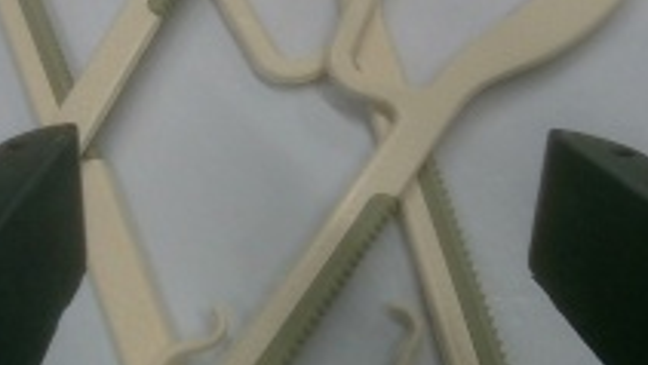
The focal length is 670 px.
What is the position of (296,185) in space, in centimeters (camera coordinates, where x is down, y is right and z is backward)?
(0.1, -0.7, -16.5)

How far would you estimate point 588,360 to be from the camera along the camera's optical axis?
6.06 inches

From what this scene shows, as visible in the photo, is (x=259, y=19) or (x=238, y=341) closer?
(x=238, y=341)

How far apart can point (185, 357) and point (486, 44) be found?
0.359ft

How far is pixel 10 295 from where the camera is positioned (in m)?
0.073

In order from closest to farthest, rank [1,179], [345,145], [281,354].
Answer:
1. [1,179]
2. [281,354]
3. [345,145]

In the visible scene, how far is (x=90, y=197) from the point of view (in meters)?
0.159

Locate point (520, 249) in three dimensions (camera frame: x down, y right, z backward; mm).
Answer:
(15, 45, -162)

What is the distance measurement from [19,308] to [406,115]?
114mm

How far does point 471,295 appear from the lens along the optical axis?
0.155 m

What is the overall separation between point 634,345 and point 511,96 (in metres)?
0.106

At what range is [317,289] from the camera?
15.3 centimetres

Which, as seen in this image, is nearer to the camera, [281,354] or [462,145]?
[281,354]

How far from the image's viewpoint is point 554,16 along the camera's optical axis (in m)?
0.183

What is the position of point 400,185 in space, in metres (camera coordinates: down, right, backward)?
(0.000, 0.018, -0.163)

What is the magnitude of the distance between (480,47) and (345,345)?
8.4 centimetres

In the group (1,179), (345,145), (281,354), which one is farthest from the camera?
(345,145)

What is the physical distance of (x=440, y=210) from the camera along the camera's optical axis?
160 millimetres

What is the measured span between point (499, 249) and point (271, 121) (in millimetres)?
63

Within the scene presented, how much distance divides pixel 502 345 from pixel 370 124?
5.9 centimetres

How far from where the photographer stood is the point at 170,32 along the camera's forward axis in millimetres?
180

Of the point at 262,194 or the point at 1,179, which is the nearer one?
the point at 1,179

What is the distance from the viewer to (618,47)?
182 millimetres
